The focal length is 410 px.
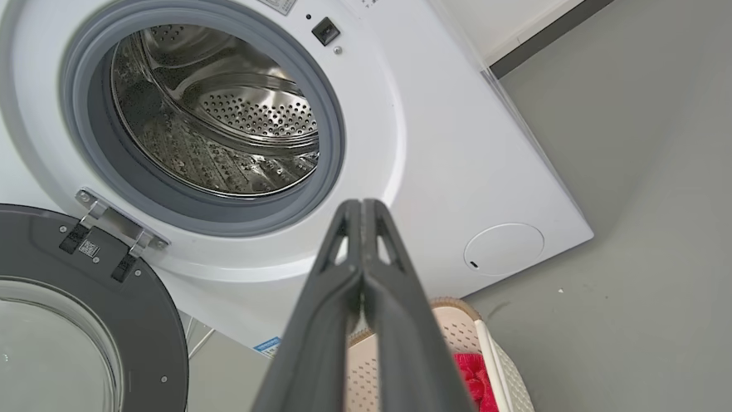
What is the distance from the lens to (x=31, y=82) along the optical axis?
0.449 meters

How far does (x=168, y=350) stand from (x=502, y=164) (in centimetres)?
51.7

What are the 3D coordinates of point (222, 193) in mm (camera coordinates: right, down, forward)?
(-234, -21, 661)

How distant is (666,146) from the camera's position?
628 mm

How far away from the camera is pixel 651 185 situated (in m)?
0.610

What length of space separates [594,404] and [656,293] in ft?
0.522

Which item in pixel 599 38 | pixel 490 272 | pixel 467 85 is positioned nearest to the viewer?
pixel 467 85

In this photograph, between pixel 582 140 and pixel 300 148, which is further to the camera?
pixel 300 148

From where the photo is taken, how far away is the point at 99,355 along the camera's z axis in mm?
516

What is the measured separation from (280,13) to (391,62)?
120 mm

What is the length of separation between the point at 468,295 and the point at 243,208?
0.398 metres

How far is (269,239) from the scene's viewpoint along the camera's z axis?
611 mm

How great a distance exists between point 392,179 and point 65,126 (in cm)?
41.3

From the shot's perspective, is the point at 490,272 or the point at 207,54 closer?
the point at 490,272

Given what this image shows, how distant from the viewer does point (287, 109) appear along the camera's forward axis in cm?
87.0

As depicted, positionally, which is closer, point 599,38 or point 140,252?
point 140,252

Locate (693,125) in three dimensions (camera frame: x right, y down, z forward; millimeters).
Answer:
(493, -121, 618)

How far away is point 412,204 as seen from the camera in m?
0.540

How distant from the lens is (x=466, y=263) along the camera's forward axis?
2.032 ft

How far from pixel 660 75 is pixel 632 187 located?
0.794ft

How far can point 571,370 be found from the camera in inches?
21.25

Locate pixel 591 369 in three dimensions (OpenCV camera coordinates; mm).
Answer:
(280, 204, 524)

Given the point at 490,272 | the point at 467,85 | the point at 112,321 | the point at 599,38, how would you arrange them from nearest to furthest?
1. the point at 467,85
2. the point at 112,321
3. the point at 490,272
4. the point at 599,38
